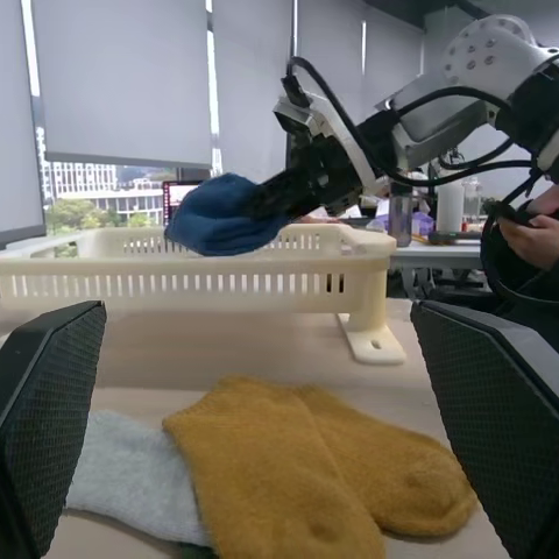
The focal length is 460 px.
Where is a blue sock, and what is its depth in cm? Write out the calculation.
Location: (223, 214)
Edge pixels: (192, 250), (262, 187)
Size in the image = sqrt((262 - 192)^2 + (250 - 187)^2) = 94 px
Real size ≈ 7.3 cm
Depth = focal length * real size / size in the image = 460 * 7.3 / 94 = 35.7 cm
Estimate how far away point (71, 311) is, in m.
0.092
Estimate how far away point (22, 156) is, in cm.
119.2
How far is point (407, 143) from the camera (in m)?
0.328
